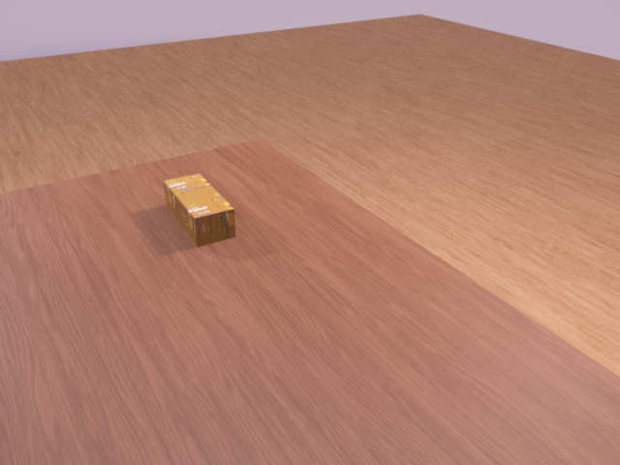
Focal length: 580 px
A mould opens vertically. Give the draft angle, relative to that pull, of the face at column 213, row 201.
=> 90°
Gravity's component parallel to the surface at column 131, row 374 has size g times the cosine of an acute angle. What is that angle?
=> 90°
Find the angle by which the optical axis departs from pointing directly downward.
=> 60°
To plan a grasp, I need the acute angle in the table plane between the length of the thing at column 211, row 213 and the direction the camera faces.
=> 30°
